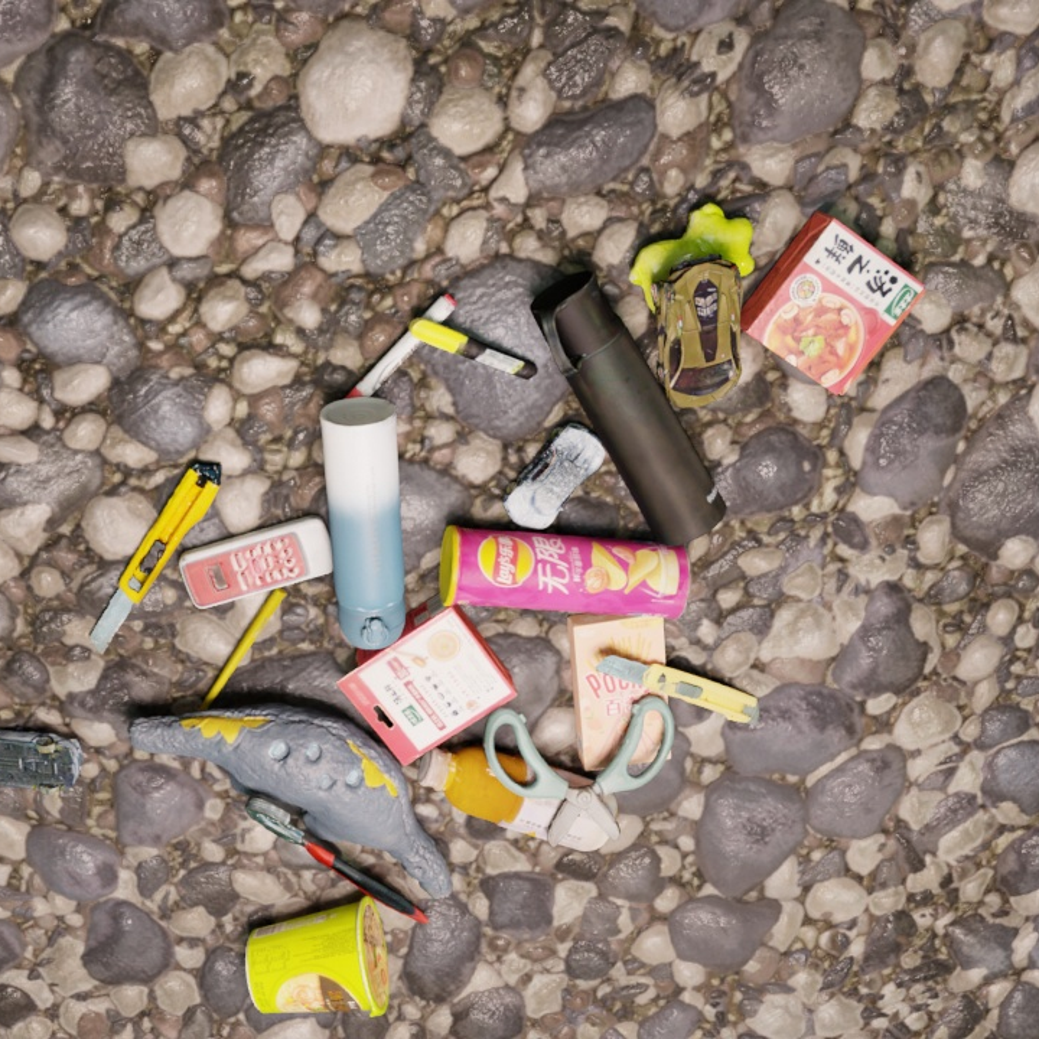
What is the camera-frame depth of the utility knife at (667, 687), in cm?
123.0
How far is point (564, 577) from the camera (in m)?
1.133
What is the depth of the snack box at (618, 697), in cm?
124.2
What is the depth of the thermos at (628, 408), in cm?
111.2
